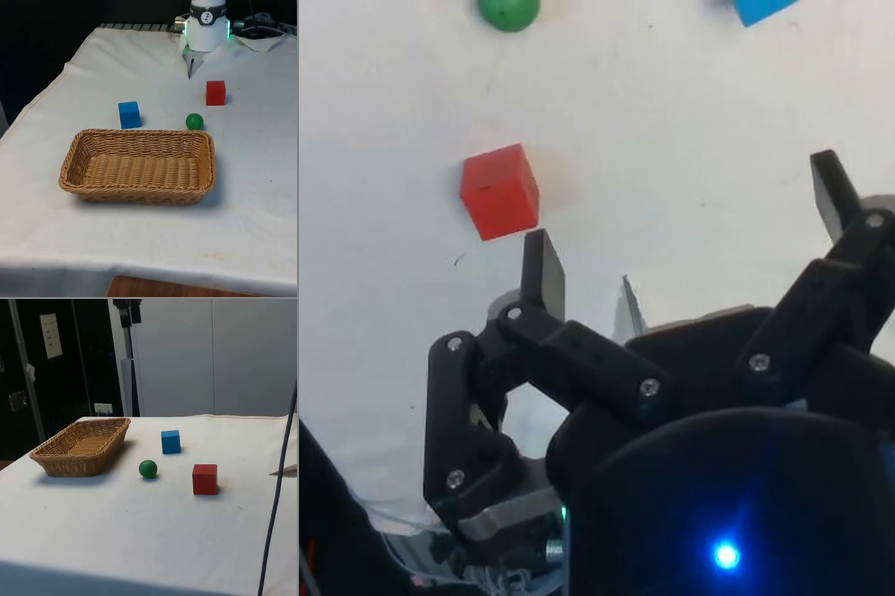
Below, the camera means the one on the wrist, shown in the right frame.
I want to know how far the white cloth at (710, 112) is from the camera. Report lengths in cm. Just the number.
60.2
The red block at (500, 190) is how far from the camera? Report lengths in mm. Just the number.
580
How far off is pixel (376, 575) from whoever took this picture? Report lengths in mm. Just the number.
1152
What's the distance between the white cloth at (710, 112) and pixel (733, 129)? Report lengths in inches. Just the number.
1.0
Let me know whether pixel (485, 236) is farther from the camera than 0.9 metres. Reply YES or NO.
NO
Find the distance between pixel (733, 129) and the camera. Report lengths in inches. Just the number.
24.1
